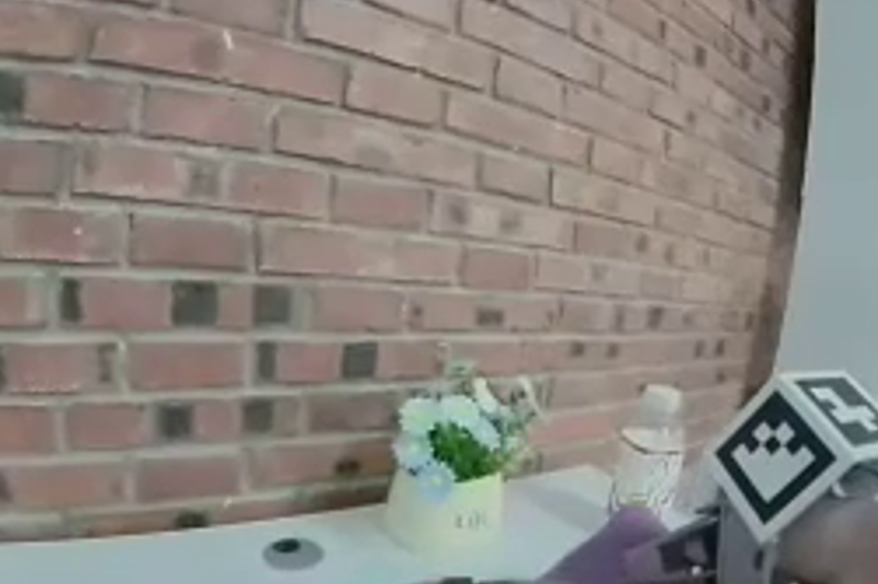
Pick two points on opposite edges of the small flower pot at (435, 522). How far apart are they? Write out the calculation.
True span: about 12.0 cm
Edge pixels: (386, 516), (501, 520)
Span in the image = sqrt((501 - 386)^2 + (520 - 516)^2) = 115 px
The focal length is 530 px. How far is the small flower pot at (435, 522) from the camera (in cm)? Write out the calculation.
Depth = focal length * true span / span in the image = 530 * 12.0 / 115 = 55.3 cm
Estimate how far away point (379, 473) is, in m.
0.625
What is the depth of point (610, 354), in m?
0.835
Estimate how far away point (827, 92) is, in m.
0.963
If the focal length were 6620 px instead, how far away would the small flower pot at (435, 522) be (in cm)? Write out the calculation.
Depth = focal length * true span / span in the image = 6620 * 12.0 / 115 = 690.8 cm
